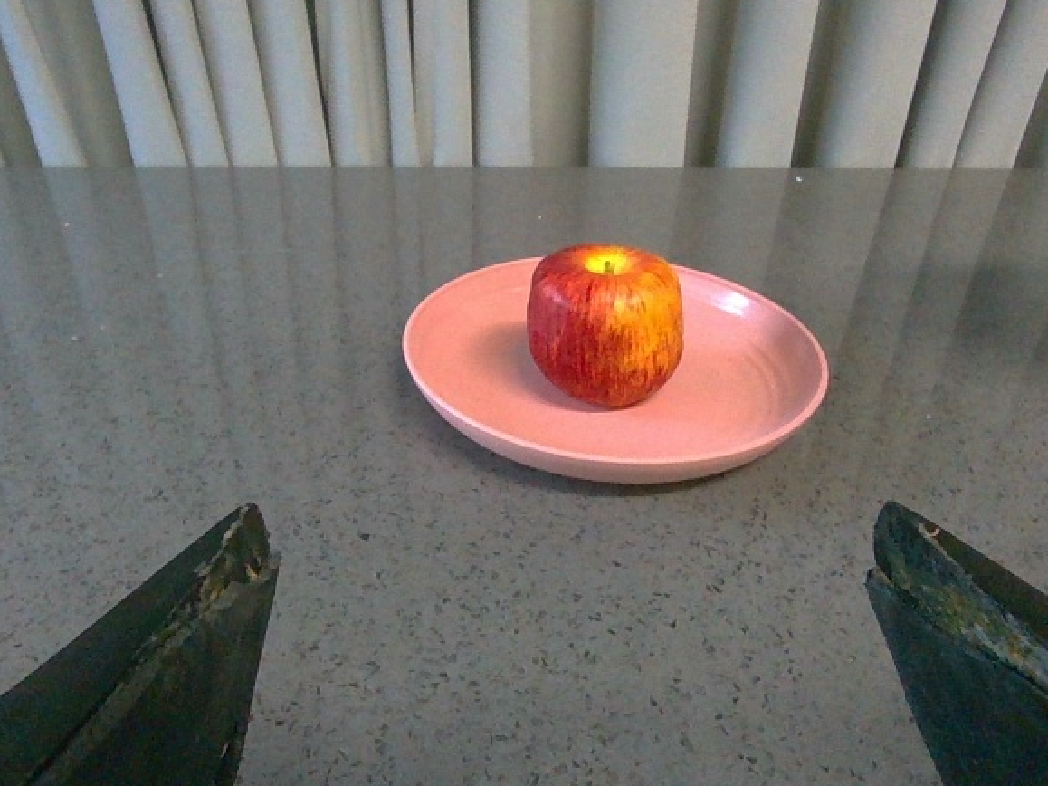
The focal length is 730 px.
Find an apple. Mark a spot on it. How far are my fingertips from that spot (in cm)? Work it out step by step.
Where the fingertips would meet: at (557, 513), depth ~ 10.2 cm
Apple: at (605, 325), depth ~ 29.8 cm
Ahead = object depth - fingertip depth = 29.8 - 10.2 = 19.6 cm
Right of the fingertips ~ 3.7 cm
Down from the fingertips ~ -3.6 cm
Straight-line distance = sqrt(ahead**2 + right**2 + down**2) = sqrt(19.6**2 + 3.7**2 + (-3.6)**2) = 20.3 cm
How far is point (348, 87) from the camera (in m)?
0.687
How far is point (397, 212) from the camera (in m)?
0.608
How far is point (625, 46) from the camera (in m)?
0.674
